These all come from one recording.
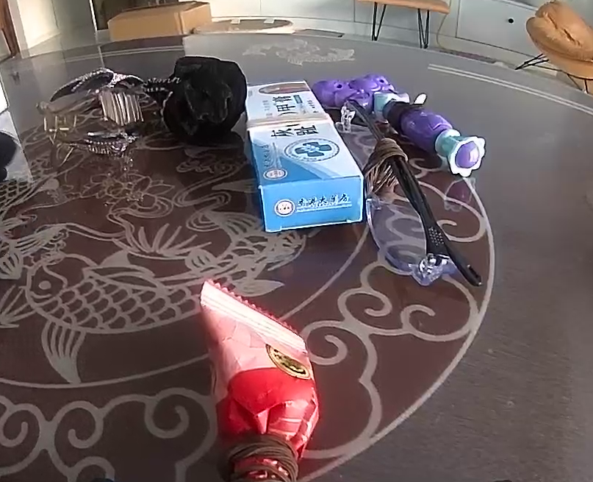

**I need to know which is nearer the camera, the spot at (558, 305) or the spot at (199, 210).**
spot at (558, 305)

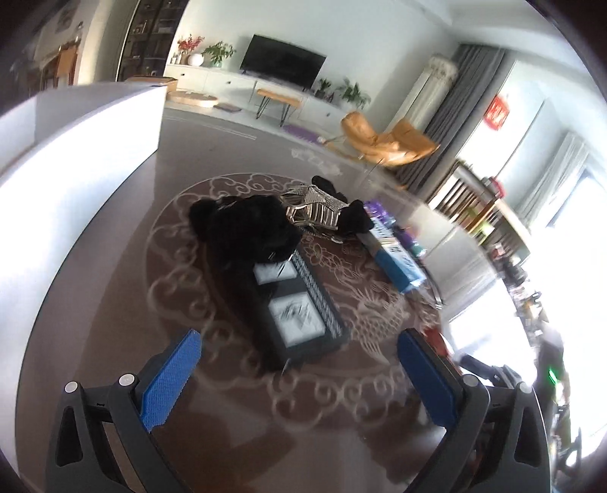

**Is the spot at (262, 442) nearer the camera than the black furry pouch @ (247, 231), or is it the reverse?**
spot at (262, 442)

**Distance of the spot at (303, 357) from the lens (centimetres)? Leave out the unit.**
13.5

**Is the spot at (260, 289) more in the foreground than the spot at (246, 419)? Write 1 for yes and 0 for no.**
0

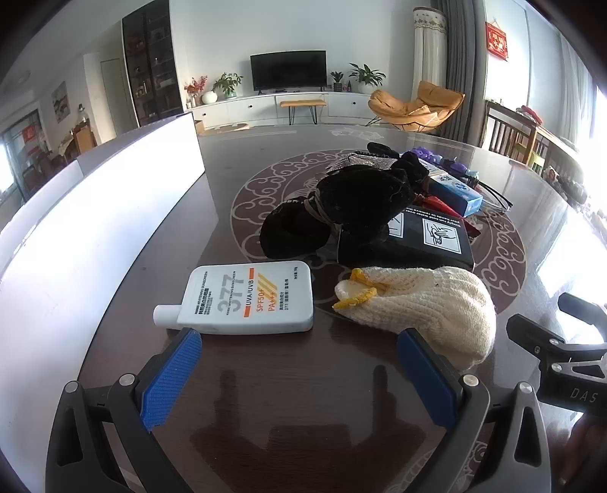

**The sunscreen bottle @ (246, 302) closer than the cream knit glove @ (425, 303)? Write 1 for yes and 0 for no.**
0

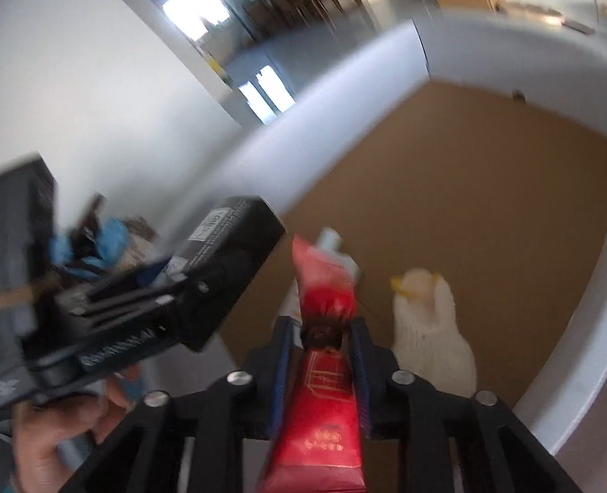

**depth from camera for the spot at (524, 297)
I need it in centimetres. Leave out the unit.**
15.5

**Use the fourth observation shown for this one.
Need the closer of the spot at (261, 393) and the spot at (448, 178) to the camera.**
spot at (261, 393)

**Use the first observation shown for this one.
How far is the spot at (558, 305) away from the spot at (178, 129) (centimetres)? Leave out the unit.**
21.4

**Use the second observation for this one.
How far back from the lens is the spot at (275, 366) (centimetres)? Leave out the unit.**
13.8

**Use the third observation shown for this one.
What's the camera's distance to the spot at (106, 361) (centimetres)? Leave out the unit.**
12.4

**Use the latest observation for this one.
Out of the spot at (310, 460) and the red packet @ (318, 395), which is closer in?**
spot at (310, 460)

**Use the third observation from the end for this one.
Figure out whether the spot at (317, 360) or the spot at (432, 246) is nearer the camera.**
spot at (317, 360)

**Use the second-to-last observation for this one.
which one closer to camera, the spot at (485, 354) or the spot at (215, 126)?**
spot at (485, 354)

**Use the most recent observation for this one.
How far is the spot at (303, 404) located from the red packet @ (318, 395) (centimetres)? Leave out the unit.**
0.6

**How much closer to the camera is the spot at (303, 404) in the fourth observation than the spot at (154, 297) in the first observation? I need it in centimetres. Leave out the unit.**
8.2

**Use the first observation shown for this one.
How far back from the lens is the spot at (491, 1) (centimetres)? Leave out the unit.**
212.5

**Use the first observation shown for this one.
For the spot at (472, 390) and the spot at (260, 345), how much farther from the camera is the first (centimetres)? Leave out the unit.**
3.0

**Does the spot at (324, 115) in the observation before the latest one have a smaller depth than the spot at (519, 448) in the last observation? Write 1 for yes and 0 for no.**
0

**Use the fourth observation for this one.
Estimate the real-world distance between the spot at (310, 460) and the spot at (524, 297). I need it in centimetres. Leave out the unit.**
18.6

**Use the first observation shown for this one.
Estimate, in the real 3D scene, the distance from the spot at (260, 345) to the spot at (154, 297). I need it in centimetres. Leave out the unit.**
7.9

